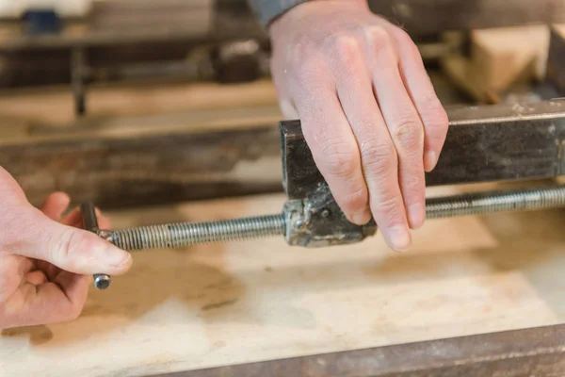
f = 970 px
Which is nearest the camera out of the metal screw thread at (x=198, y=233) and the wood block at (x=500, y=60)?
the metal screw thread
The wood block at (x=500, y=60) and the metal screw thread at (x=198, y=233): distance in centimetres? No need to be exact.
about 34 centimetres
